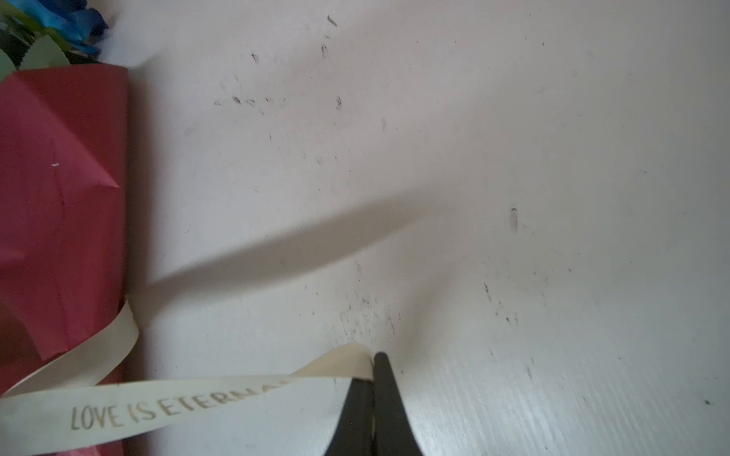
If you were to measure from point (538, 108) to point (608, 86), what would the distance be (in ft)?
0.130

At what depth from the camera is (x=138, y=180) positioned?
22.0 centimetres

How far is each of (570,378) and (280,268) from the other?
182 mm

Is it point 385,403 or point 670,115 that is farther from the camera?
point 670,115

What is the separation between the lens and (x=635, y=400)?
0.422 feet

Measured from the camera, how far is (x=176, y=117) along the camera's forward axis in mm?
222

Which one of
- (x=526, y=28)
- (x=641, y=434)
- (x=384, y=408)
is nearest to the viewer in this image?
(x=384, y=408)

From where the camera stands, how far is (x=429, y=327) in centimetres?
15.4

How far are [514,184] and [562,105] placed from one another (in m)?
0.055

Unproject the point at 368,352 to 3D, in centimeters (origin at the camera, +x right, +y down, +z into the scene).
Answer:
(-0.3, 7.4, 15.4)

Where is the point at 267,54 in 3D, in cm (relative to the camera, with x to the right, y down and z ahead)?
(-8.7, -13.0, 21.0)

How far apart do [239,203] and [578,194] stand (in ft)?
0.739

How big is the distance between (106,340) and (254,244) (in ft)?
0.357

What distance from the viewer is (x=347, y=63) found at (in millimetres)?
193

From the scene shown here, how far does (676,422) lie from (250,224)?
264 millimetres

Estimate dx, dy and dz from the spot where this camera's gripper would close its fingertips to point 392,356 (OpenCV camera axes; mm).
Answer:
(13, 26, 62)

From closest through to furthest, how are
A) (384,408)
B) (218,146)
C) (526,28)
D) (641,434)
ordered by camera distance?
1. (384,408)
2. (641,434)
3. (526,28)
4. (218,146)

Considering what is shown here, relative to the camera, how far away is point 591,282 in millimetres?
140

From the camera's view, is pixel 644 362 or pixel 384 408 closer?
pixel 384 408

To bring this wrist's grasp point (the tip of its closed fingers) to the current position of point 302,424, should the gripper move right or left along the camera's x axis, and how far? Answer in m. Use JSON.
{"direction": "left", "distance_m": 0.044}

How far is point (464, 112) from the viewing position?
0.551 ft

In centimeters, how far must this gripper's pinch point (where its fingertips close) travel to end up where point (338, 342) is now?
7.6

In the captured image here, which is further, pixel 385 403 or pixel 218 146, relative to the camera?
pixel 218 146

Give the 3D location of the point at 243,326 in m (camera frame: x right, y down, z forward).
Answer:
(-0.091, 0.069, 0.179)

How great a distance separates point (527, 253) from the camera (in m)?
0.149

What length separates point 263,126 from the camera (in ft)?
0.657

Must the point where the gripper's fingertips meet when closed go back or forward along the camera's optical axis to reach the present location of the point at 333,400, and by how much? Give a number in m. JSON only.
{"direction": "forward", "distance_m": 0.066}
